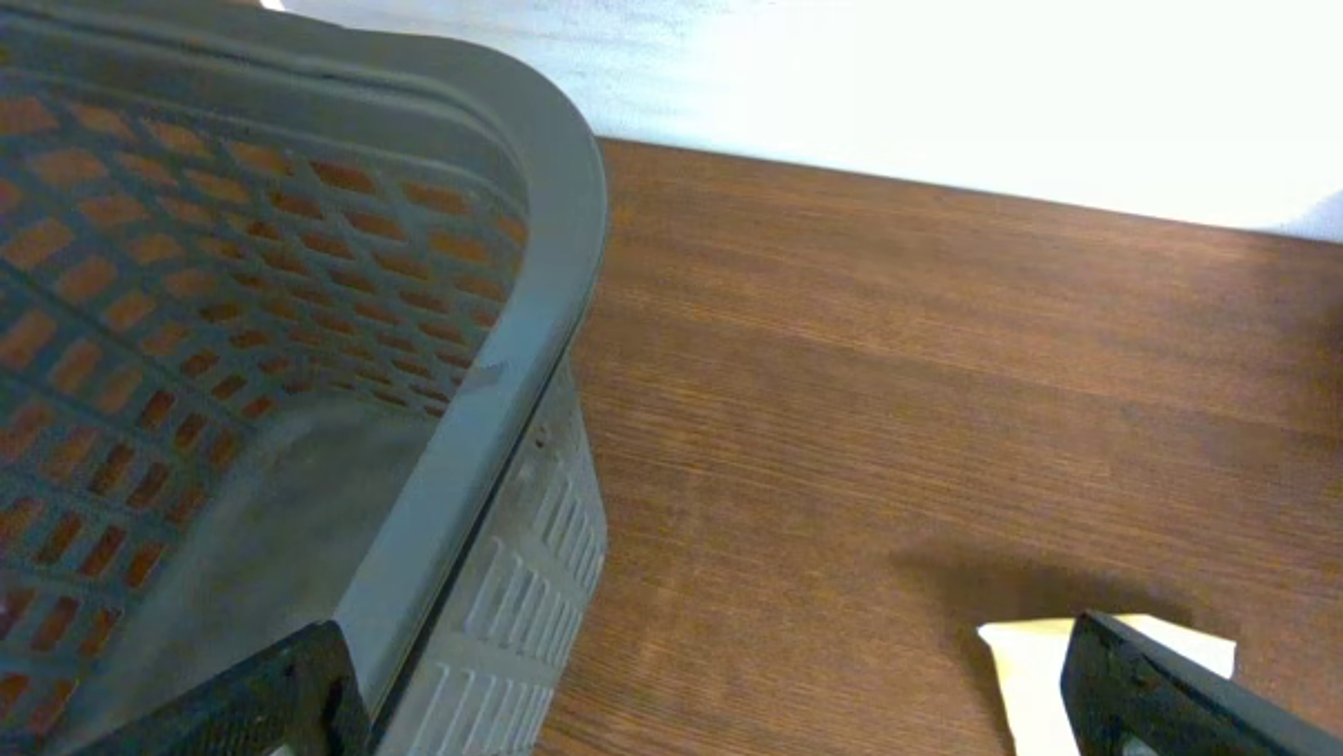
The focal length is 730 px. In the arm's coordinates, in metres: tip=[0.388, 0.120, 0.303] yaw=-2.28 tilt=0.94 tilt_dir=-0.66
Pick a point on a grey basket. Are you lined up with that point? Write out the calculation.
Grey basket: at (303, 196)
Spot straight below the gripper: (754, 745)
Offset right in the picture ≈ -0.160 m
Offset up in the picture ≈ 0.177 m
Picture right, in the arm's axes = (cos(yaw), sin(yaw)) = (cos(-2.28), sin(-2.28)) = (-0.651, -0.759)
Picture up, in the arm's axes = (-sin(yaw), cos(yaw)) = (0.759, -0.651)
Move = offset right × picture right + offset up × picture up = -0.160 × (-0.651, -0.759) + 0.177 × (0.759, -0.651) = (0.239, 0.006) m
Goal = tip + move = (0.388, 0.120) + (0.239, 0.006) = (0.627, 0.126) m
Length of the move = √(0.239² + 0.006²) = 0.239 m
Lined up (within 0.02 m)? 0.239 ≥ 0.02, so no
